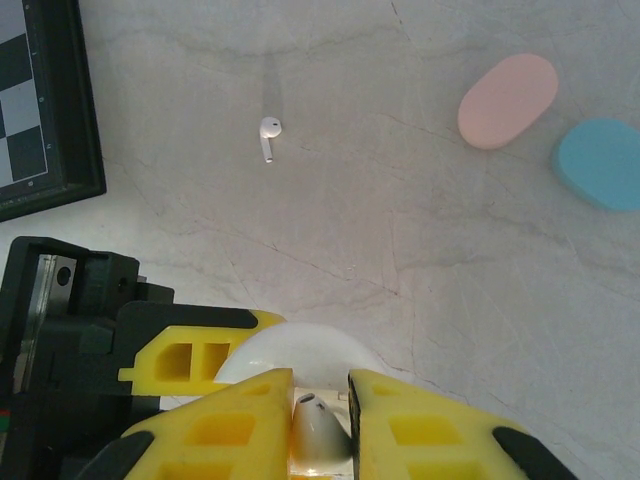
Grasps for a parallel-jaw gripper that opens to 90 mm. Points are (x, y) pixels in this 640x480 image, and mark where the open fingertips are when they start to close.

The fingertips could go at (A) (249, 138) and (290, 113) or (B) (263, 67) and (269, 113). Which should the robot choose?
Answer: A

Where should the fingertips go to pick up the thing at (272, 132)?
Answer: [[270, 106], [273, 151]]

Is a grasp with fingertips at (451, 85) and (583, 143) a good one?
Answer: No

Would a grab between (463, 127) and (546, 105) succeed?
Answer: No

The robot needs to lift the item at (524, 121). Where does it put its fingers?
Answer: [[445, 137], [568, 94]]

